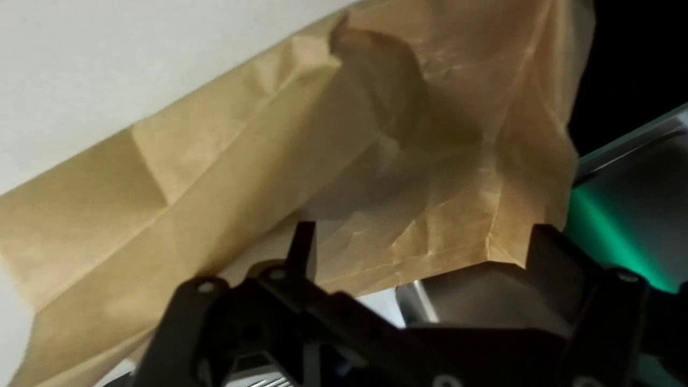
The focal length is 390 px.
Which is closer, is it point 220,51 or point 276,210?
point 220,51

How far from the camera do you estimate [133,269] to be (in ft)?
0.501

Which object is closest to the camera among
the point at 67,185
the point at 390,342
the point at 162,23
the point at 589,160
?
the point at 390,342

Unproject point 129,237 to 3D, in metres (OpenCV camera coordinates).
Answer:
(-0.083, 0.016, 0.151)

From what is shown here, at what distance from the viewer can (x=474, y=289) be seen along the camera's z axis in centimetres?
26.5

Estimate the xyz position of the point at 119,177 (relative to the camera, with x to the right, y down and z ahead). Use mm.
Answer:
(-83, -6, 144)

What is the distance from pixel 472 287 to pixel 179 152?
0.673ft

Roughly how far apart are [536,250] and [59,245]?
181 mm

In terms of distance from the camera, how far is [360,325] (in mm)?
87

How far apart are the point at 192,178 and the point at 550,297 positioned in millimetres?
137

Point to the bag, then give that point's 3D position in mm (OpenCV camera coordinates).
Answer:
(301,166), at (-17, -11, 152)

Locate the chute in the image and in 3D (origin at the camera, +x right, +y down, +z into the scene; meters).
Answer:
[634,59], at (0.153, -0.072, 0.210)

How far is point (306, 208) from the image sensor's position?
16.4 cm

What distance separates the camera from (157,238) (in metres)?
0.150

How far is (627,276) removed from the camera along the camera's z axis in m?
0.116

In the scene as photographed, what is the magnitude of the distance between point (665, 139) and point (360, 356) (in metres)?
0.289

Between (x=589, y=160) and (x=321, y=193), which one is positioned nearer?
(x=321, y=193)

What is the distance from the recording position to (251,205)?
0.149m

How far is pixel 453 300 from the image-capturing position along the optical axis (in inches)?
10.59
